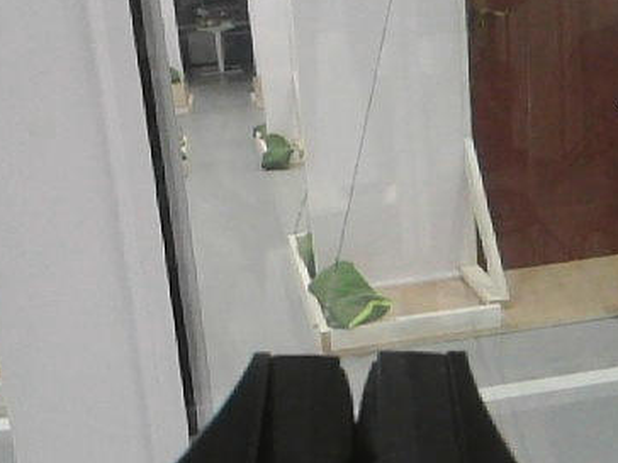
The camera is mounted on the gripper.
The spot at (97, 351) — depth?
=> The camera is 0.377m from the spot at (97, 351).
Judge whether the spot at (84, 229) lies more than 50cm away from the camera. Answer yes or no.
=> no
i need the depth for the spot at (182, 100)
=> That's 0.375m.
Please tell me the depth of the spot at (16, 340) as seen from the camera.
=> Approximately 0.373m.
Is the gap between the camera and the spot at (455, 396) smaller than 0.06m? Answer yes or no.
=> no
